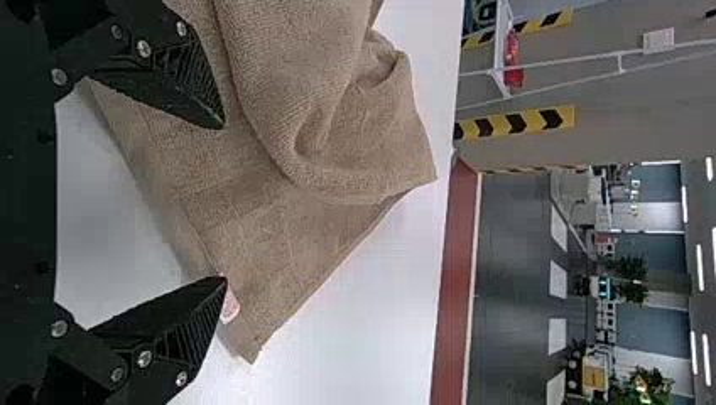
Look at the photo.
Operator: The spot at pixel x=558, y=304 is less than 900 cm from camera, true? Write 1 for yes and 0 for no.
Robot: 1
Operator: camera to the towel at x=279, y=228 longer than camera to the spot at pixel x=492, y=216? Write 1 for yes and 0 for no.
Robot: 0
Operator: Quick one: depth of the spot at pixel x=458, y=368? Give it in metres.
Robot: 2.688 m, roughly.
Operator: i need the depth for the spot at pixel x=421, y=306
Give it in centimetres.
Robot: About 45.8 cm.
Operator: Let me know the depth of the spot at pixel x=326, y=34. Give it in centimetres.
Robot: The depth is 22.4 cm.
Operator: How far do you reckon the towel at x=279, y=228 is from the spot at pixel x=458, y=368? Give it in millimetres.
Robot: The distance is about 2824 mm.
